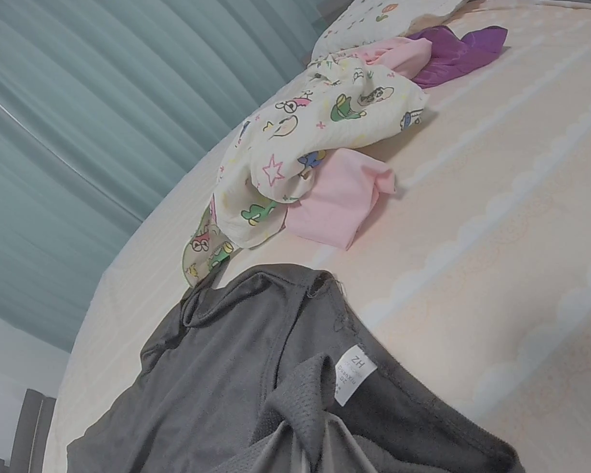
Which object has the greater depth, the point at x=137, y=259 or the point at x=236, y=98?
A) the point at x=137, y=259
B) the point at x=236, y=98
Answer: B
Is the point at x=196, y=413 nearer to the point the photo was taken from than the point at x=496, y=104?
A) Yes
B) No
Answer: A
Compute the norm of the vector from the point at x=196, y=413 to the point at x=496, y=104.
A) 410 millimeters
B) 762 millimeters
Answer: A
